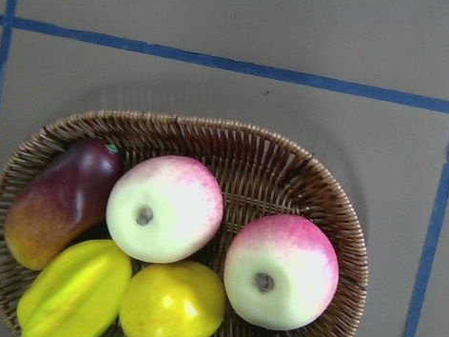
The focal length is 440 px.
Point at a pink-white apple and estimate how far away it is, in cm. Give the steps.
Position in the image: (281, 271)
Edge pixels: (281, 214), (281, 329)
Apparent size = 329 − 214 = 115 px
Physical size ≈ 7.2 cm
Distance = focal length × physical size ÷ apparent size = 440 × 7.2 ÷ 115 = 27.5 cm
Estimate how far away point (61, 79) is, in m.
0.36
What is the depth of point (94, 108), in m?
0.35
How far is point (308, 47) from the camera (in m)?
0.34
